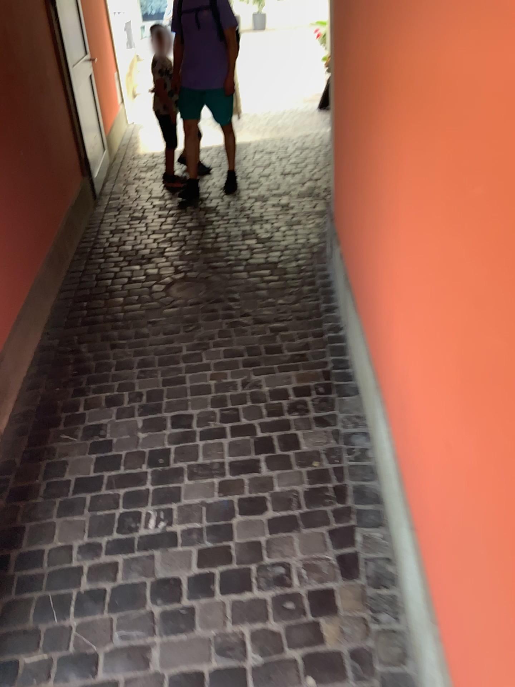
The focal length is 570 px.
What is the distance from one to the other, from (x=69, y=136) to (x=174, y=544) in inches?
136

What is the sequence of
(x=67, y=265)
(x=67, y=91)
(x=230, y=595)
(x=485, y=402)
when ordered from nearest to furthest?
(x=485, y=402) → (x=230, y=595) → (x=67, y=265) → (x=67, y=91)

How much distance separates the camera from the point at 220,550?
1.72 meters

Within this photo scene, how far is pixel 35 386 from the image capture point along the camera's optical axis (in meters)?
2.52

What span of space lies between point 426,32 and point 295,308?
6.34 ft

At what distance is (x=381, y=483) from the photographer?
185 centimetres

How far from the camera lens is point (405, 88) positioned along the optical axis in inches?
53.3

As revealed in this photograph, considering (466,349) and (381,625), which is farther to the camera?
(381,625)

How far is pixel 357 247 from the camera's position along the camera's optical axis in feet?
7.72

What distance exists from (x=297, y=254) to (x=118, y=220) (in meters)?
1.58

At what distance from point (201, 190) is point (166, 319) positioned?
2334 millimetres

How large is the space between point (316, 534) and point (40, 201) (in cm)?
243

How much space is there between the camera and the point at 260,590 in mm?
1599

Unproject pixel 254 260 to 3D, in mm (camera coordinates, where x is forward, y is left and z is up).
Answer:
(3592, 9, 474)

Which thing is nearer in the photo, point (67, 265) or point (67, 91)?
point (67, 265)

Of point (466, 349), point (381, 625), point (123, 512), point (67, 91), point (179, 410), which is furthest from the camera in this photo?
point (67, 91)

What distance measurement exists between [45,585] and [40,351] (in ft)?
4.44

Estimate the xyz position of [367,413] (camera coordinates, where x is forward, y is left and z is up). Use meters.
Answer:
(2.15, -0.42, -0.29)

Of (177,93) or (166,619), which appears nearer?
(166,619)

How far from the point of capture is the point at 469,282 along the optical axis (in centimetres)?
92

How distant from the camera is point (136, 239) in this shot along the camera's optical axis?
4027 mm

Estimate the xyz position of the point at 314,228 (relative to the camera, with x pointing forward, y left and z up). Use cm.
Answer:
(407, -41, 77)

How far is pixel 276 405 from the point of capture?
232 centimetres
